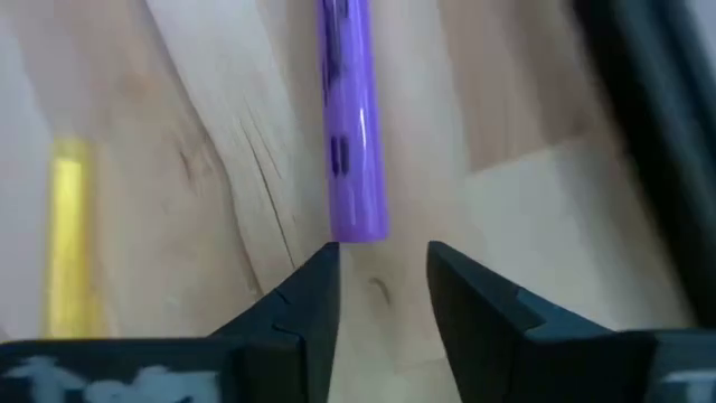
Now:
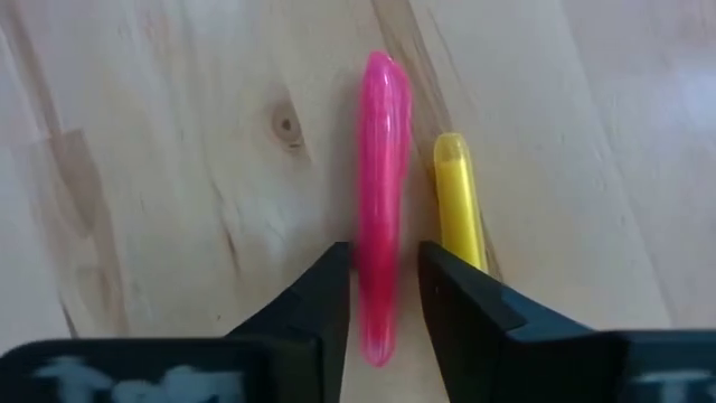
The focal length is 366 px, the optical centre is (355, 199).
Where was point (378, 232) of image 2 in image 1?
moved
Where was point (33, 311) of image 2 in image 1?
out of view
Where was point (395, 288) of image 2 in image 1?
moved
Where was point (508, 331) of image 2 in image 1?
on the gripper
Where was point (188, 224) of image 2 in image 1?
out of view
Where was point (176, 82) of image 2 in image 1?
out of view
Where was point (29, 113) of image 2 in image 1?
out of view
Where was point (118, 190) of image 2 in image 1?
out of view
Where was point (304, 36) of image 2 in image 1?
out of view
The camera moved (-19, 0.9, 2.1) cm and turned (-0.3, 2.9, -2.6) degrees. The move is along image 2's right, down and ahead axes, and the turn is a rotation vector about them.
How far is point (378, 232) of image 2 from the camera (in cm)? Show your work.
In image 1: it moved, so can't triangulate
Depth: about 9.7 cm
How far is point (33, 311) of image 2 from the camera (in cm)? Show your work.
In image 1: out of view, so can't triangulate
Depth: about 10.5 cm
